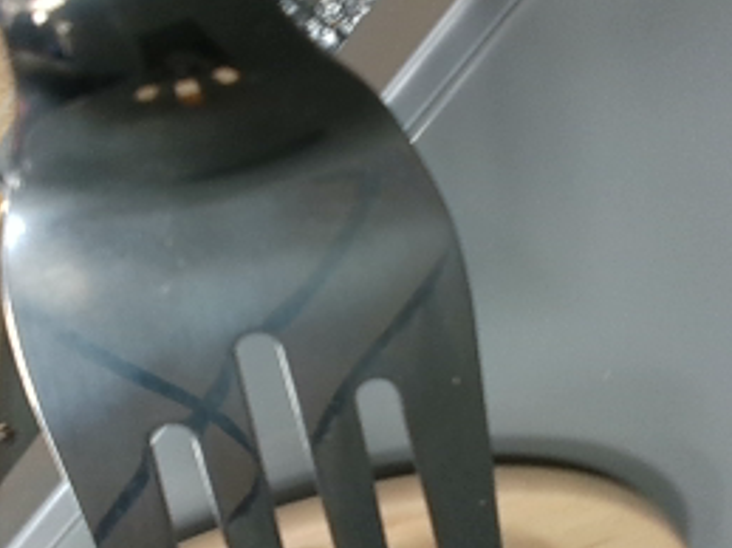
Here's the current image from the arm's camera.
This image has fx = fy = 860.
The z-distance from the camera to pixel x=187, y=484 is 22 cm.
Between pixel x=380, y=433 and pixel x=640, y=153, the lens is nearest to pixel x=640, y=153.
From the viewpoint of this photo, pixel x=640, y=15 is 16 cm away.
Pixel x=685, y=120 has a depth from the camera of 18 cm.
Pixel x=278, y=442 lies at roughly 21 cm from the camera.
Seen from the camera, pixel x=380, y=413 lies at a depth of 21 cm.
